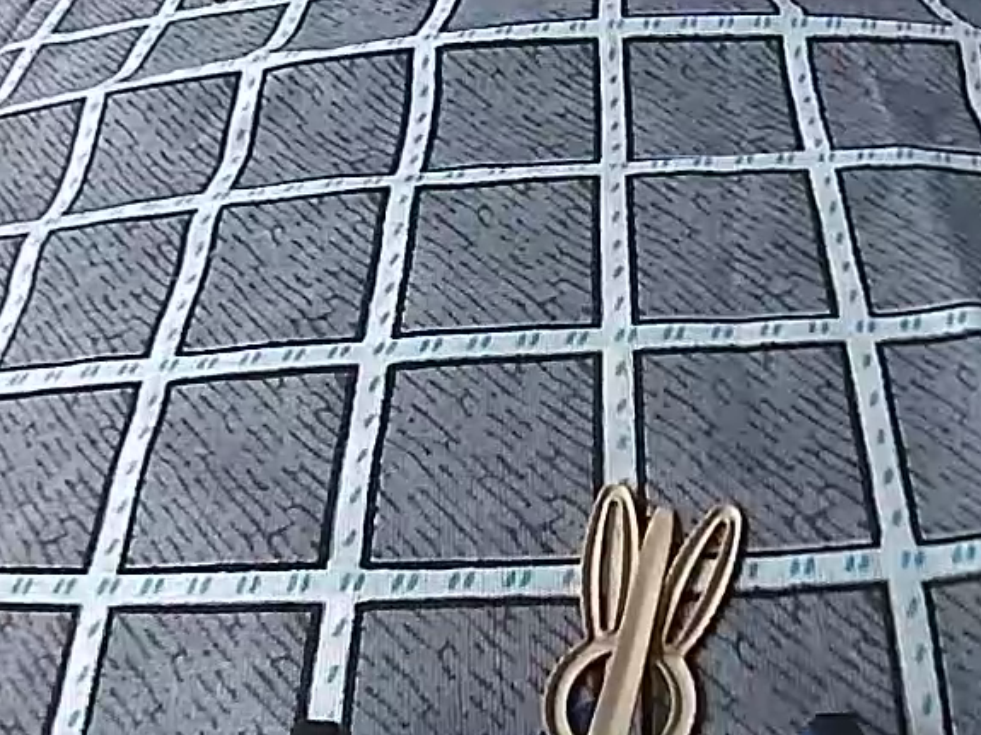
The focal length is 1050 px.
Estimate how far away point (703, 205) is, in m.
0.184
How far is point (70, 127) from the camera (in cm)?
21.8
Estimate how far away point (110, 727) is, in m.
0.135
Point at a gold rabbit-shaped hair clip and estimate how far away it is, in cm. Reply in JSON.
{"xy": [649, 601], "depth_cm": 14.0}
